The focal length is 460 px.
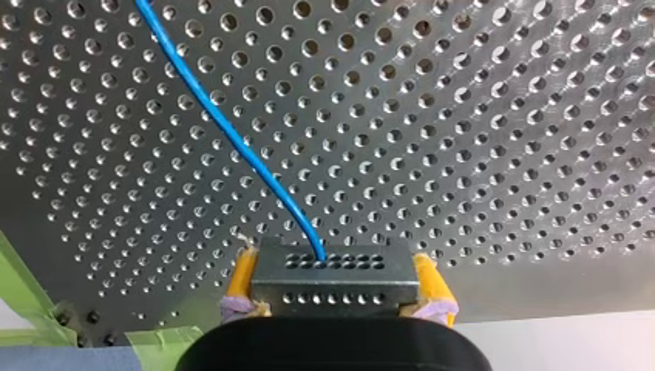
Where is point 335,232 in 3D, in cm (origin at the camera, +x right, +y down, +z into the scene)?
(0.5, 2.4, 33.2)

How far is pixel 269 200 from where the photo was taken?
0.32 meters

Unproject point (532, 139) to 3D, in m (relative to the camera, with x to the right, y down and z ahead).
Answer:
(0.121, -0.035, 0.278)

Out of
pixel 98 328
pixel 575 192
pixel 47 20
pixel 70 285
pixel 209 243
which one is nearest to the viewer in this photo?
pixel 47 20

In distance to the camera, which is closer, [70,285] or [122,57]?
[122,57]

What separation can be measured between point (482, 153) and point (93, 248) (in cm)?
28.9

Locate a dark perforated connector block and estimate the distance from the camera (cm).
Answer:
(332, 277), 11.6 cm

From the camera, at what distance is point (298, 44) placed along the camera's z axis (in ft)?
0.83

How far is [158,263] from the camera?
0.36 meters

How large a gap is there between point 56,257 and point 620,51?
0.40 metres

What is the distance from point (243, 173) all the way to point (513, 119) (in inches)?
6.67

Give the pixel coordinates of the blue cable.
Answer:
(232, 132)

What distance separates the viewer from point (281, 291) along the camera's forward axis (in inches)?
4.57

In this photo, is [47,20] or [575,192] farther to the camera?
[575,192]

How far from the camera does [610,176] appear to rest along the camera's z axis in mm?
292

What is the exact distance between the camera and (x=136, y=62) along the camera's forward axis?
0.870 feet

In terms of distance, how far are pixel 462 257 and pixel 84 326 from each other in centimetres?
32.9

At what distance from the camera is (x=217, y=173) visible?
12.07 inches

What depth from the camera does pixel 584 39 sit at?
24.4cm
